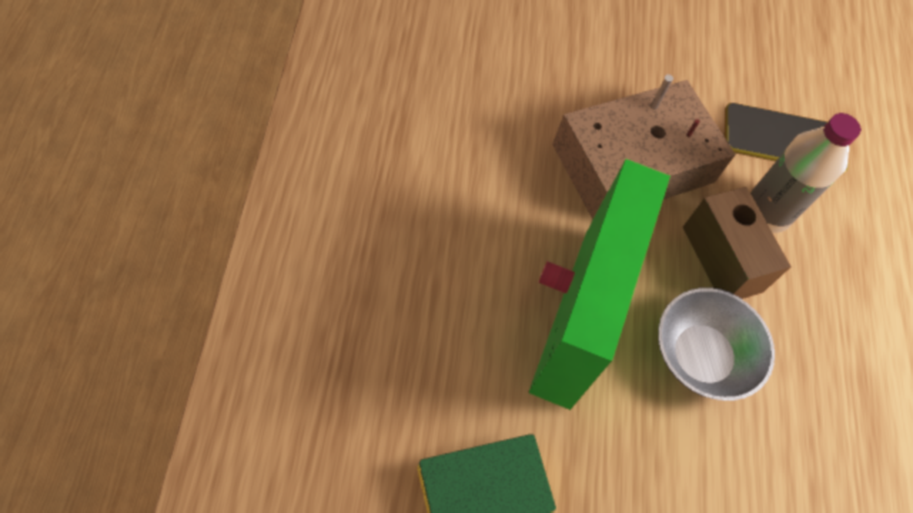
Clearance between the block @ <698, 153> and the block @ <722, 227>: 38 millimetres
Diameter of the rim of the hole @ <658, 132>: 17 millimetres
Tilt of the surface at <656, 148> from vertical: 90 deg
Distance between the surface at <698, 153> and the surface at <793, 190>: 102 millimetres
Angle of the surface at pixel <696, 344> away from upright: 90 deg
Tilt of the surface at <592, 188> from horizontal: 90 deg
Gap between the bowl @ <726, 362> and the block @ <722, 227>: 5 millimetres
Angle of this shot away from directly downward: 28 deg
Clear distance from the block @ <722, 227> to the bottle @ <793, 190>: 28 millimetres
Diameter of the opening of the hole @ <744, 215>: 25 millimetres
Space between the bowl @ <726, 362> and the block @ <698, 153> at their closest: 116 millimetres
